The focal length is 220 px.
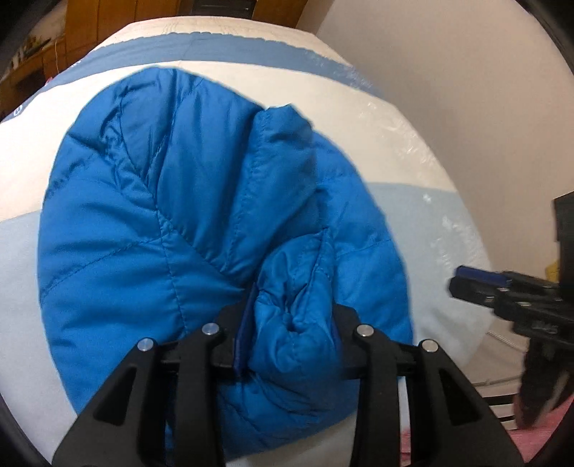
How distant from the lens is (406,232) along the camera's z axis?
28.3 centimetres

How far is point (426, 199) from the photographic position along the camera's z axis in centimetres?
35.8

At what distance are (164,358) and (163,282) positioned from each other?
0.139 ft

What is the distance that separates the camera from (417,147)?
1.560 ft

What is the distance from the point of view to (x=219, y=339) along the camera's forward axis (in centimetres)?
7.4

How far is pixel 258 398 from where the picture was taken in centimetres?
7.4

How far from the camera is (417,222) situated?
30.6cm

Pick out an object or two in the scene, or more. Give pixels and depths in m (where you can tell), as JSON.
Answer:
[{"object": "striped bed", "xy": [412, 161], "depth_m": 0.414}, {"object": "white wall", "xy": [466, 89]}, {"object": "blue puffer jacket", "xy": [179, 215], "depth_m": 0.106}]

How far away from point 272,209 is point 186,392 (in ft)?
0.308

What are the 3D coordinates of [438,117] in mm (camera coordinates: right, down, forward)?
(445, -355, 461)

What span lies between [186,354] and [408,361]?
3.31 inches

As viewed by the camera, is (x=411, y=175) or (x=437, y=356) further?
(x=411, y=175)

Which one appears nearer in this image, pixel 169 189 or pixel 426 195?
pixel 169 189

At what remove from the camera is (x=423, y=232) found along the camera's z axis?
0.300m

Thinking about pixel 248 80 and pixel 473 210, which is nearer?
pixel 248 80

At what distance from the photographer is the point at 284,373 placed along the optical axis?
70 millimetres

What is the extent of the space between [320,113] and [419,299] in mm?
350

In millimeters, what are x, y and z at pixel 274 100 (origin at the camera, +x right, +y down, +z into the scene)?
(-23, -241, 331)
